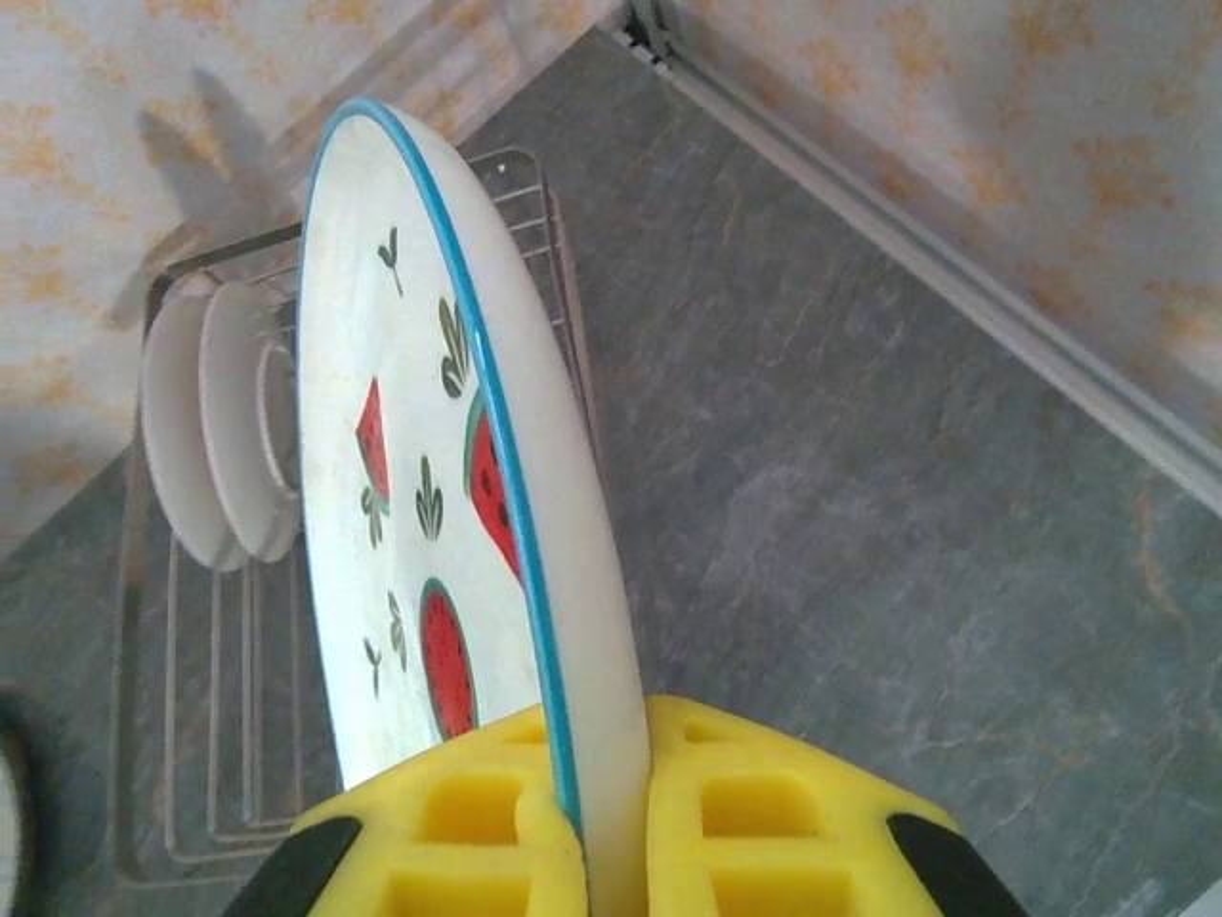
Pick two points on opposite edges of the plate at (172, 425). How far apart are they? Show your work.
True size ≈ 15.8 cm
Edge pixels: (164, 301), (206, 566)
Size in the image = √((206 − 164)² + (566 − 301)²) = 268 px
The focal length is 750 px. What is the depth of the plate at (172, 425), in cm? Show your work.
Distance from the camera = focal length × true size / size in the image = 750 × 15.8 / 268 = 44.2 cm
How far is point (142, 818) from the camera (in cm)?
53.7
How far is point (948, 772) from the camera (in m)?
0.41
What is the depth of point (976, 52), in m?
0.41
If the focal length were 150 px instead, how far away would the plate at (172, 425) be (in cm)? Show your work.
Distance from the camera = focal length × true size / size in the image = 150 × 15.8 / 268 = 8.8 cm
